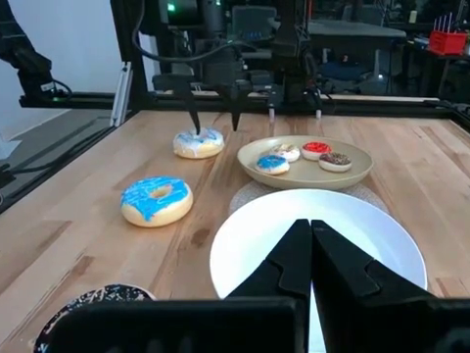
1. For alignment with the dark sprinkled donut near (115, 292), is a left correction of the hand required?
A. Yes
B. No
A
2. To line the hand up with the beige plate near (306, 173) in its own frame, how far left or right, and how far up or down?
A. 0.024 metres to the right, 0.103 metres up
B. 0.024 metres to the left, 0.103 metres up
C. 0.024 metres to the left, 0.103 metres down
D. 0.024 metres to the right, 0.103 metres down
D
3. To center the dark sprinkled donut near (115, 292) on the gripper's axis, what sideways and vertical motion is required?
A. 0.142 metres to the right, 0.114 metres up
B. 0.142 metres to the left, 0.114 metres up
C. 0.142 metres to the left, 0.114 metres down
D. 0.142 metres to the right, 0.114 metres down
C
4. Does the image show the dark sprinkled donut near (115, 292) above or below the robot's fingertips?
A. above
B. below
B
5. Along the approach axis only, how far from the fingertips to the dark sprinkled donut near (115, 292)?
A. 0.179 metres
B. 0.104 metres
B
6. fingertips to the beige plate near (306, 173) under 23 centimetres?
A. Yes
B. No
B
